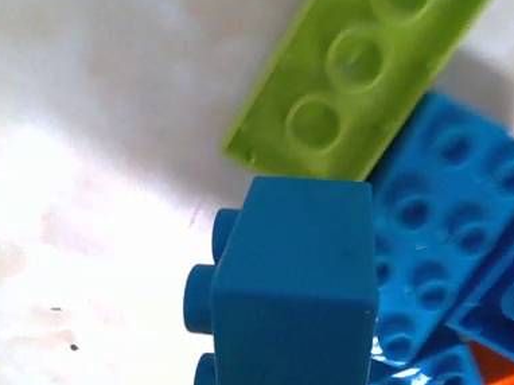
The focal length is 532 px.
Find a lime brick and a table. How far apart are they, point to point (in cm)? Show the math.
Lime brick: pixel (367, 50), depth ≈ 11.0 cm
Table: pixel (19, 191), depth ≈ 12.9 cm
Offset in the image plane ≈ 8.6 cm
Depth offset = 12.9 - 11.0 = 1.9 cm
Distance = √(offset in the image plane² + depth offset²) = √(8.6² + 1.9²) = 8.8 cm
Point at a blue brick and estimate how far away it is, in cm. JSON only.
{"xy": [293, 368], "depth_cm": 6.5}
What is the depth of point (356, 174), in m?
0.120
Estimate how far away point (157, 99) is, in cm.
12.2
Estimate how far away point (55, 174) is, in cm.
12.7
